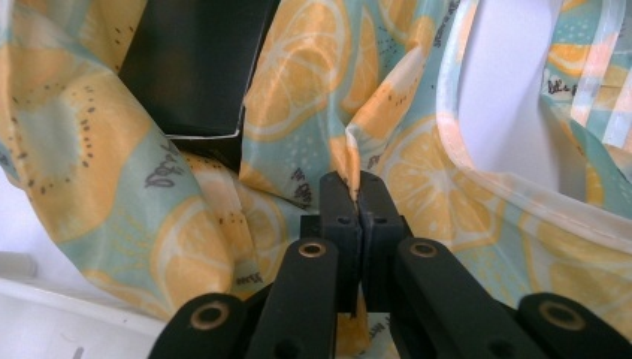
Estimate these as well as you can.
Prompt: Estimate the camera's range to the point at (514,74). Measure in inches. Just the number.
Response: 5.5

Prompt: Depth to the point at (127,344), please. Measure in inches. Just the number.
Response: 5.1

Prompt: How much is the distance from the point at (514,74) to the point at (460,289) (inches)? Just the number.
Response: 4.7

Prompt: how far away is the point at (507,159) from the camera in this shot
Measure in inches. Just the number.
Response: 5.1

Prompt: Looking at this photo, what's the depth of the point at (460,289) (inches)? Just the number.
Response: 2.3

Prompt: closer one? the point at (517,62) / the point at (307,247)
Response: point at (307,247)

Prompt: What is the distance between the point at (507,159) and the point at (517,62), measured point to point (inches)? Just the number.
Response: 1.8

